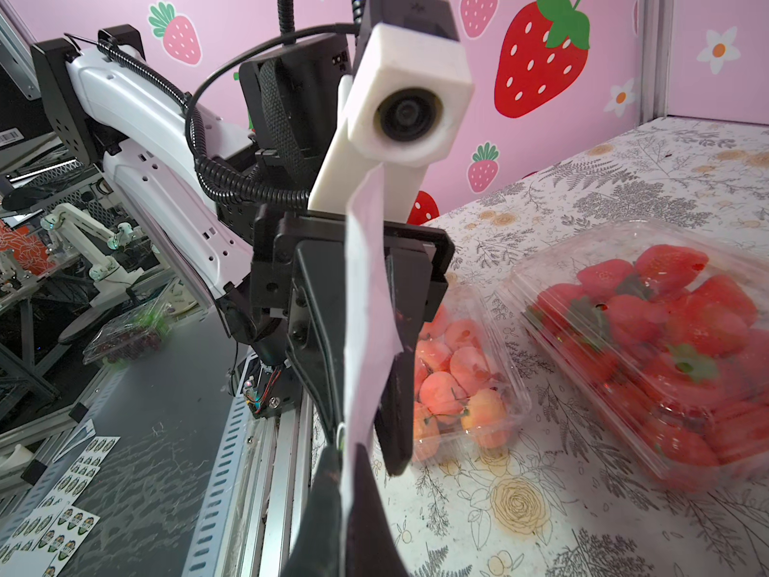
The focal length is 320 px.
Q: Tell me if the strawberry box seen at [665, 319] is further right than the fingers. Reply YES or NO.
A: YES
Q: Measured only along the gripper's pointing direction, how far away from the fingertips is the strawberry box seen at [665, 319]?
A: The forward offset of the strawberry box seen at [665, 319] from the gripper's fingertips along the gripper's axis is 0.147 m.
